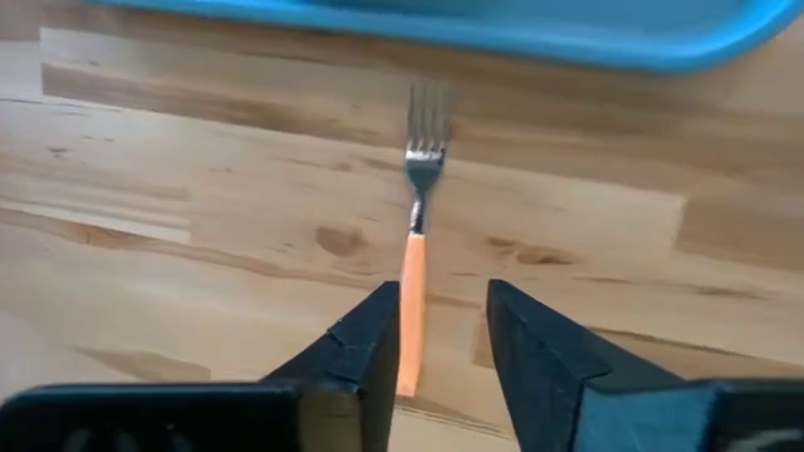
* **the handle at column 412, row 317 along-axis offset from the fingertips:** 140 millimeters.
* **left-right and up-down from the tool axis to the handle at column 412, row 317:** Left 8 millimeters and down 97 millimeters.
